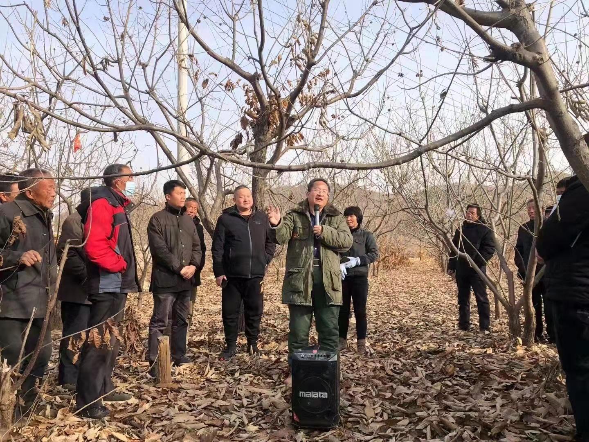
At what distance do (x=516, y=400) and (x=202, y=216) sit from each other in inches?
168

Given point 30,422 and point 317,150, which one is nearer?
point 30,422

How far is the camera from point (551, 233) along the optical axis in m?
2.53

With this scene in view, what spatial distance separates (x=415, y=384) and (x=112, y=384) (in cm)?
256

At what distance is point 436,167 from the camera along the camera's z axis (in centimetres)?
426

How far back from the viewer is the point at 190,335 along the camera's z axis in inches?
230

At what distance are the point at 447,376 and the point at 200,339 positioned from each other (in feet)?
10.1

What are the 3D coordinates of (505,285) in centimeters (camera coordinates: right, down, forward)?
(499, 152, 1032)

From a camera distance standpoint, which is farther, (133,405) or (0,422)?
(133,405)

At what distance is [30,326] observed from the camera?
2.92 meters

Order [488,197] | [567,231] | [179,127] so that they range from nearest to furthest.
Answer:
[567,231]
[488,197]
[179,127]

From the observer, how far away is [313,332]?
233 inches

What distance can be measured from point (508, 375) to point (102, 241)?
11.6 feet

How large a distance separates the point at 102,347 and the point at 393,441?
2.09 m

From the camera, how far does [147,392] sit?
149 inches

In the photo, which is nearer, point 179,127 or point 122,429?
point 122,429

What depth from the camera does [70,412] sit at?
3.21 metres

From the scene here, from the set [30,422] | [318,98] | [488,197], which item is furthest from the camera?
[488,197]

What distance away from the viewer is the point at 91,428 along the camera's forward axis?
117 inches

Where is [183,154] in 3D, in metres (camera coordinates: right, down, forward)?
(-1.49, -0.89, 5.86)

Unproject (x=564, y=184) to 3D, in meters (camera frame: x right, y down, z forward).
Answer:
(2.37, -0.32, 3.83)

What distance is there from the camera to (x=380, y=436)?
9.73 feet

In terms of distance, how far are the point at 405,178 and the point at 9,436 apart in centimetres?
591
